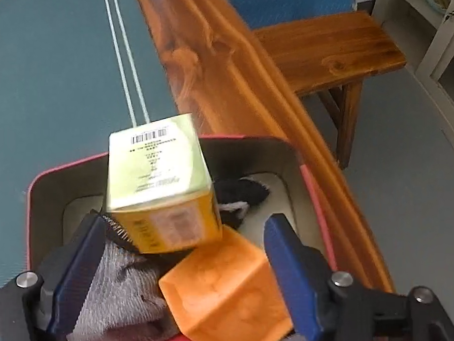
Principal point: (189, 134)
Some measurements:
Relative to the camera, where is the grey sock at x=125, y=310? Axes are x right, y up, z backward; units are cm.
(-3.0, -8.8, -13.7)
